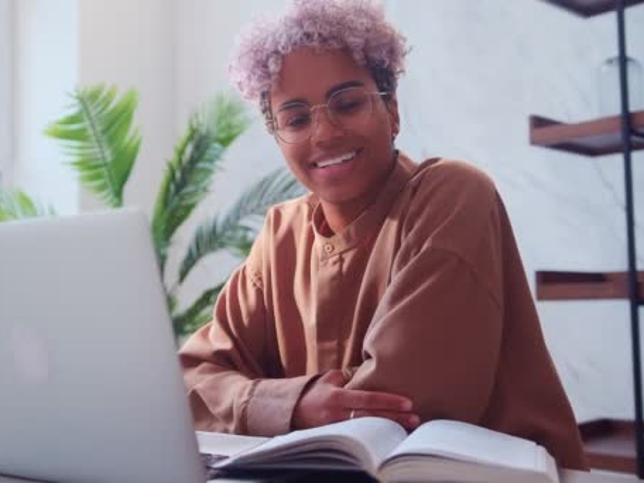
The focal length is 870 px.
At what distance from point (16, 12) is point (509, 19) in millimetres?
2045

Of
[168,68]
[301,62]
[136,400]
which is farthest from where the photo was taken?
[168,68]

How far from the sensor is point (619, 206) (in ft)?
7.46

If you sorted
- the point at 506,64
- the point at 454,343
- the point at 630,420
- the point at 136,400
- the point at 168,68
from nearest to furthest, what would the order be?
the point at 136,400
the point at 454,343
the point at 630,420
the point at 506,64
the point at 168,68

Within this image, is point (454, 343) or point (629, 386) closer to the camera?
point (454, 343)

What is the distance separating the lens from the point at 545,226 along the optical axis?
2.44 metres

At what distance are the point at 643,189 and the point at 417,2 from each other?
0.98 metres

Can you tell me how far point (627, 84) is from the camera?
1856 millimetres

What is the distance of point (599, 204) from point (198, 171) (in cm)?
127

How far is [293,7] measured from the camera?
1.42 metres

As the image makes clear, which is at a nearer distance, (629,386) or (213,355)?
(213,355)

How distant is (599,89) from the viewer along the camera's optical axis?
2.07 meters

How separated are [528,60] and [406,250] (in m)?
1.39

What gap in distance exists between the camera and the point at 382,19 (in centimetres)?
144

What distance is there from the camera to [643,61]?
223cm

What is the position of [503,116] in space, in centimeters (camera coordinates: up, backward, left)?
(36, -253, -53)

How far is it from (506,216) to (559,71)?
3.95ft

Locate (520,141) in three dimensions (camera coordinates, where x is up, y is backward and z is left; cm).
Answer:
(29, -250, -57)

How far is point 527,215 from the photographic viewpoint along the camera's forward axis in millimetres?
2479

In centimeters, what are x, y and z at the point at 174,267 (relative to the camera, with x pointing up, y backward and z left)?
(-11, -354, 60)

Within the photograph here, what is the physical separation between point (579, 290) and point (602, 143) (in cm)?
38

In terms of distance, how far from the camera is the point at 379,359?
44.7 inches

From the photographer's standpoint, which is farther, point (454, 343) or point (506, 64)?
point (506, 64)
